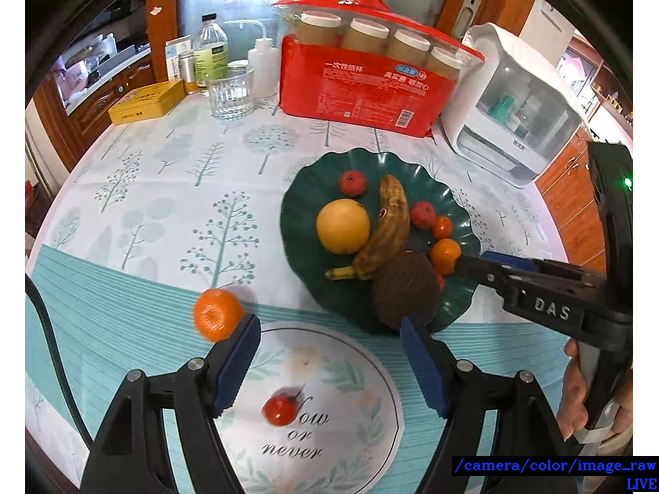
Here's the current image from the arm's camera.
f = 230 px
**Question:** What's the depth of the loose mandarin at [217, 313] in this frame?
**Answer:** 16 centimetres or so.

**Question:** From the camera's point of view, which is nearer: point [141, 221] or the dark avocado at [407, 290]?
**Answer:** Closer: the dark avocado at [407, 290]

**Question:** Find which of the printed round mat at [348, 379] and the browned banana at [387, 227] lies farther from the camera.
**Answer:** The browned banana is further away.

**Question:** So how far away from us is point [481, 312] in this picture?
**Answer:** Approximately 24 centimetres.

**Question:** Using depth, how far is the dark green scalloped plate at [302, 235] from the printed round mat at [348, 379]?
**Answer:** I get 14 centimetres.

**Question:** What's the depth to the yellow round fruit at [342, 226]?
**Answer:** The camera is 21 centimetres from the yellow round fruit at [342, 226].

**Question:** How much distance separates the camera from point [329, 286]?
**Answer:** Point [329, 286] sits about 21 centimetres away.

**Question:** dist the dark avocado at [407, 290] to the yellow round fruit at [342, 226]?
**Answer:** 8 centimetres or so.

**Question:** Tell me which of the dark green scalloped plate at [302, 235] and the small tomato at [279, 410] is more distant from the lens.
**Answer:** The dark green scalloped plate is farther.

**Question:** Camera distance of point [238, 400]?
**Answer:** Point [238, 400] sits about 17 centimetres away.

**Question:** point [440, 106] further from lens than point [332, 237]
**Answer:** Yep

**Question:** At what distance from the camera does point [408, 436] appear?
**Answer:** Around 17 centimetres.

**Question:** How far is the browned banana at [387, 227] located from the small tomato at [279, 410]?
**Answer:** They're about 19 centimetres apart.

